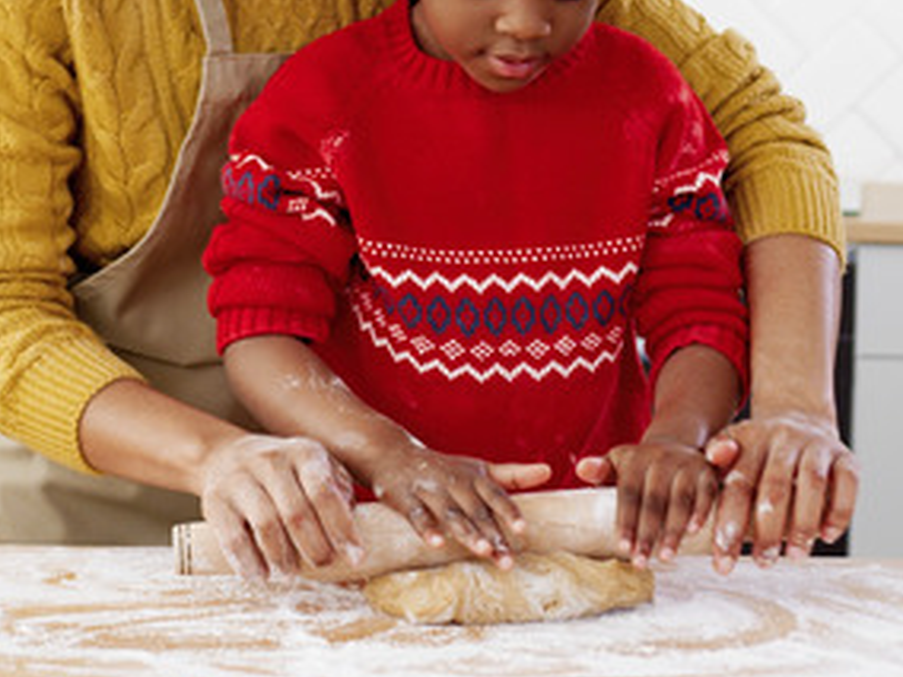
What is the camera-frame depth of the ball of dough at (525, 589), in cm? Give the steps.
Edge pixels: (365, 596), (654, 582)
True span across the view: about 15.4 cm
Apparent span = sqrt((654 - 365)^2 + (596 - 582)^2) = 289 px
Focal length: about 2320 px
Distance from the camera = focal length * true span / apparent span = 2320 * 15.4 / 289 = 123.6 cm
